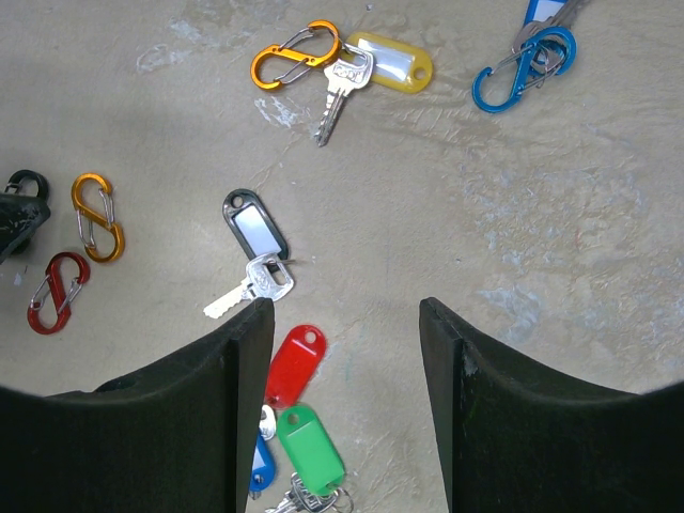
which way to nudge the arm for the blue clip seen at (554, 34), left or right Looks like right.
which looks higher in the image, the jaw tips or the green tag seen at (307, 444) The jaw tips are higher in the image.
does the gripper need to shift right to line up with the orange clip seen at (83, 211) no
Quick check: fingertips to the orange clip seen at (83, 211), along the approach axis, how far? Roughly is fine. 9 cm along the approach axis.
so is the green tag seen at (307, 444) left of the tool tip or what yes
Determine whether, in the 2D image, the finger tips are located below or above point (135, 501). The finger tips appear above point (135, 501) in the 2D image.
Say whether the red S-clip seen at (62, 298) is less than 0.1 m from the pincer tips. no
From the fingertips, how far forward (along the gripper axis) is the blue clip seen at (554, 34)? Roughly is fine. 13 cm along the approach axis.
